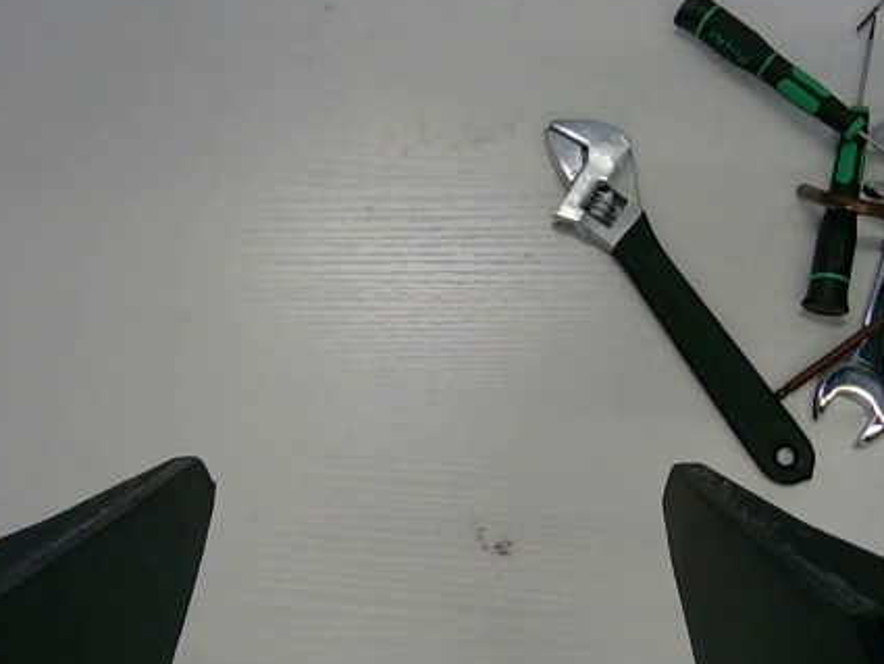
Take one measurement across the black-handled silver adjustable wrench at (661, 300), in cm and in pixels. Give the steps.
Physical span ≈ 18.2 cm
Edge pixels: (553, 120), (768, 477)
Span in the image = √((768 - 553)² + (477 - 120)²) = 417 px
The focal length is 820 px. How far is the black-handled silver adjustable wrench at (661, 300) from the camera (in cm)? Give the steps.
Depth = focal length · physical span / span in the image = 820 · 18.2 / 417 = 35.8 cm
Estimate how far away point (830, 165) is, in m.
0.36
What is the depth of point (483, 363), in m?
0.36
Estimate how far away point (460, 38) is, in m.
0.38
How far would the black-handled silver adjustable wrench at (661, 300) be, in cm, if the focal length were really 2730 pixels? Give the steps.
Depth = focal length · physical span / span in the image = 2730 · 18.2 / 417 = 119.2 cm
